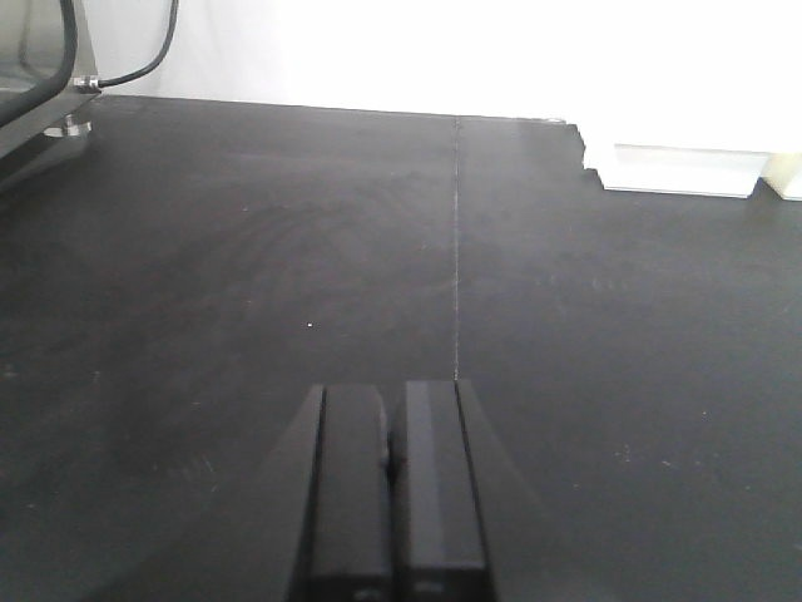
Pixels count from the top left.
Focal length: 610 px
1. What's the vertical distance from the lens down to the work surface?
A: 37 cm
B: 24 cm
B
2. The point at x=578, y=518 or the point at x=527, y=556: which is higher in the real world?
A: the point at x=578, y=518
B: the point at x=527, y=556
B
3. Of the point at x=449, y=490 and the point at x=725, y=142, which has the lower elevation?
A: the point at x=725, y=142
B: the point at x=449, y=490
A
